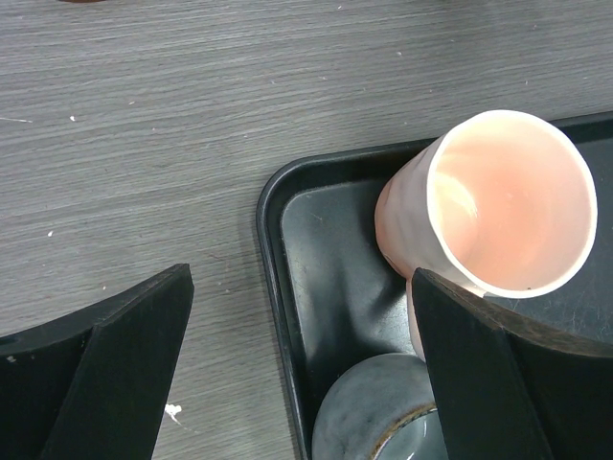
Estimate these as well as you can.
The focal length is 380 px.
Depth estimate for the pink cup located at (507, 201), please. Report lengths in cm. 22.5
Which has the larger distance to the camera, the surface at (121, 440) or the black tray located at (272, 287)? black tray located at (272, 287)
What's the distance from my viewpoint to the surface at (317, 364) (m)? 0.234
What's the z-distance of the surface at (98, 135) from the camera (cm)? 23.2
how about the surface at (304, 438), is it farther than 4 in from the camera yes
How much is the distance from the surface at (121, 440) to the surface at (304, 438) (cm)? 13.5
